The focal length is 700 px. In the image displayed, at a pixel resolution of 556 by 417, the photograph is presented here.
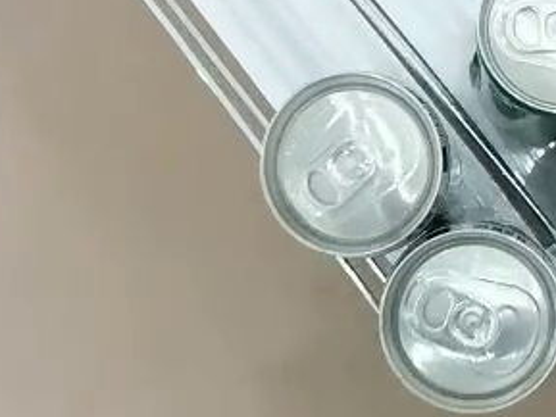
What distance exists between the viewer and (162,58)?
0.377 m

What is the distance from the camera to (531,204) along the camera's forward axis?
1.035 ft

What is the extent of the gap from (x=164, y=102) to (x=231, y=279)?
0.103 m

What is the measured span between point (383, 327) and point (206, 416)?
0.671 ft

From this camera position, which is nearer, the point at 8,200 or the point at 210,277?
the point at 210,277

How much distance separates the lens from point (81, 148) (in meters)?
0.393

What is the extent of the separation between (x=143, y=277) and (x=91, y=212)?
4.9 centimetres

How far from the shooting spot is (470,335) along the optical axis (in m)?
0.191

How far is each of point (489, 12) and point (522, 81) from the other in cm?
2.3

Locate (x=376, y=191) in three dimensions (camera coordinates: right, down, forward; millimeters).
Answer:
(28, -5, 196)

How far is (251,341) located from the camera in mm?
368

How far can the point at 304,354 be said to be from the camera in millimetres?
359

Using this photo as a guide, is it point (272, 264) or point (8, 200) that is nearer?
point (272, 264)

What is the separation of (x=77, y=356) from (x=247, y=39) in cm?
20.8

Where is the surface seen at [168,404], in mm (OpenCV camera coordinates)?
(-63, 110, 383)

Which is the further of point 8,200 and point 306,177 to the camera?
point 8,200

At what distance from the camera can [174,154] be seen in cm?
37.6

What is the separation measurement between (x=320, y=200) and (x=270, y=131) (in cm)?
2.6

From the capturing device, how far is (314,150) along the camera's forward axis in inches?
8.02

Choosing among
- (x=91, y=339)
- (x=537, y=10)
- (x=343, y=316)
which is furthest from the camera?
(x=91, y=339)

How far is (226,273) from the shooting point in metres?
0.370

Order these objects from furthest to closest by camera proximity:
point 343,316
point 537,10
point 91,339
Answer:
1. point 91,339
2. point 343,316
3. point 537,10

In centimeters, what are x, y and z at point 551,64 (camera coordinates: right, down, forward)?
(7.7, -4.2, 18.7)
